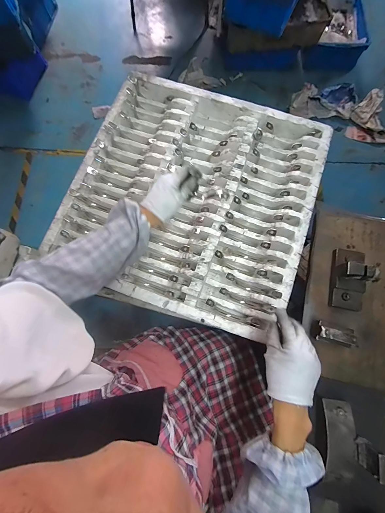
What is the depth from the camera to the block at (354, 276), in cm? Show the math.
Edge pixels: (355, 251), (355, 311)
Actual span across the line of sight ~ 13.1 cm
Span in the image = 311 - 251 = 60 px
Focal length ~ 240 px
Distance from the camera = focal length * actual span / span in the image = 240 * 13.1 / 60 = 52.4 cm
